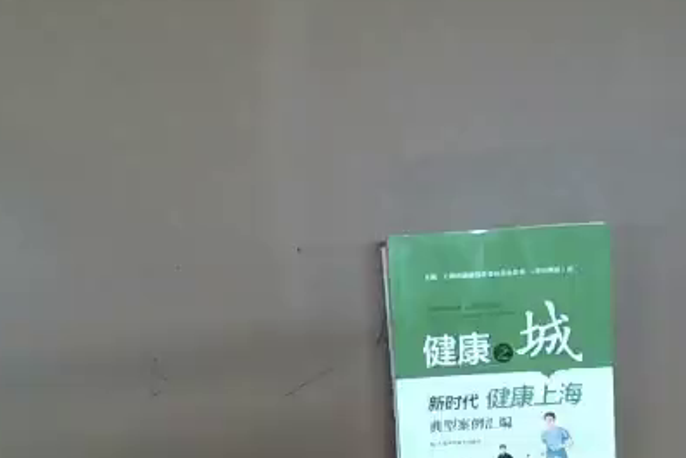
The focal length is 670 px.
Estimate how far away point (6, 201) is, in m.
0.560
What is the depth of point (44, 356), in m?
0.570
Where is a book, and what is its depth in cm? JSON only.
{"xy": [501, 341], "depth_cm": 52.7}
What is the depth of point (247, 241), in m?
0.562
